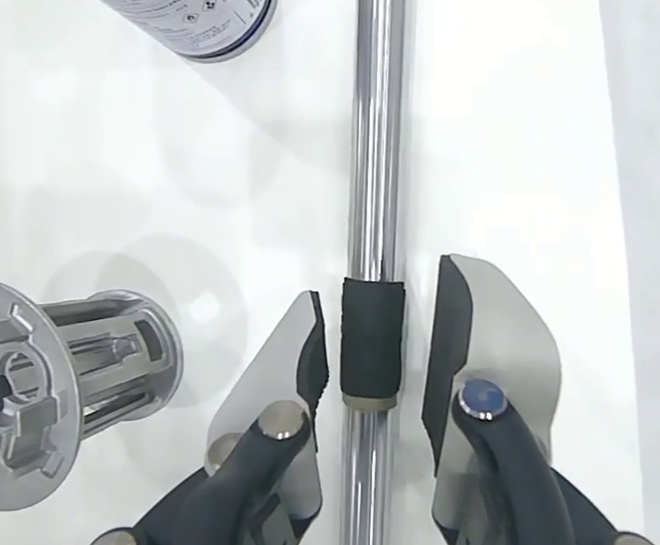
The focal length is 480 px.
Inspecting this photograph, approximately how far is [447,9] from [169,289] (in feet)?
0.421

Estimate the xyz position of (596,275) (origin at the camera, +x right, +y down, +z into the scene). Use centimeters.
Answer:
(7.8, 0.3, 13.2)

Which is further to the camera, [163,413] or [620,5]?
[620,5]

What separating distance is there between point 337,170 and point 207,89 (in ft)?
0.173

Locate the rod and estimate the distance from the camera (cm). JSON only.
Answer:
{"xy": [379, 186], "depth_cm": 13.7}

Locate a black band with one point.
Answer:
[373,343]

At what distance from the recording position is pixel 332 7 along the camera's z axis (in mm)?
152

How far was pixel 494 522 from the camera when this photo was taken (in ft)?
0.227

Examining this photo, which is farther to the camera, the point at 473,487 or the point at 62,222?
the point at 62,222

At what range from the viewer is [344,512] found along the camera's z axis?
148 millimetres

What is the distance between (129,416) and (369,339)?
85 mm

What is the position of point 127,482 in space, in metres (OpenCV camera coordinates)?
(-0.072, 0.077, 0.181)

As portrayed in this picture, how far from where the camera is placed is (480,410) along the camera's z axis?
0.260 feet

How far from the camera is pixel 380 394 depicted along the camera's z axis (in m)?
0.136

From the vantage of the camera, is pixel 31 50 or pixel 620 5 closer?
pixel 31 50

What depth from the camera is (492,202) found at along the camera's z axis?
0.459ft

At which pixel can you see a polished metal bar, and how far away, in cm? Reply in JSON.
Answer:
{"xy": [377, 94], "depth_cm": 13.6}

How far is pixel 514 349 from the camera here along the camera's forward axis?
0.091 meters

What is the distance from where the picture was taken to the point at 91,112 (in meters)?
0.177
